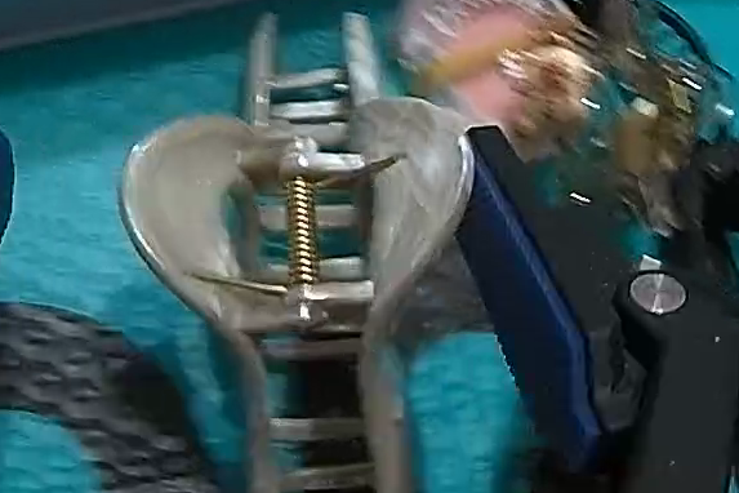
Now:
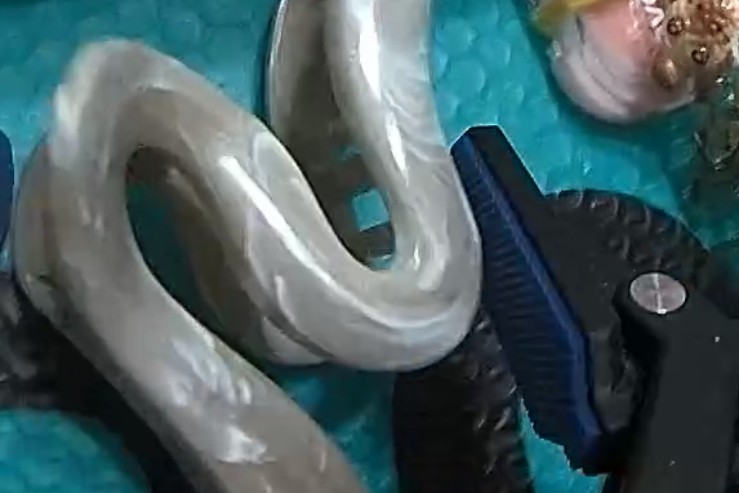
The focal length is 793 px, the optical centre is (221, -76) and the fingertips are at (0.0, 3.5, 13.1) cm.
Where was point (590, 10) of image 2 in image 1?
[458, 79]
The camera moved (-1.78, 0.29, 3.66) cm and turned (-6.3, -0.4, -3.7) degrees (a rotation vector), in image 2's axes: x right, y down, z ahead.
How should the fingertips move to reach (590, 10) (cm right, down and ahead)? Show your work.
In image 1: (458, 79)
Lens distortion: too large to triangulate
Depth by eye ≈ 14.4 cm
Right of the camera ≈ 7.3 cm
Down from the camera ≈ 1.7 cm
From the fingertips = (right, down, depth) - fingertips = (7.3, 1.7, 14.4) - (0.0, 3.5, 13.1) = (7.3, -1.8, 1.3) cm
Would closing now pinch that exact spot? no
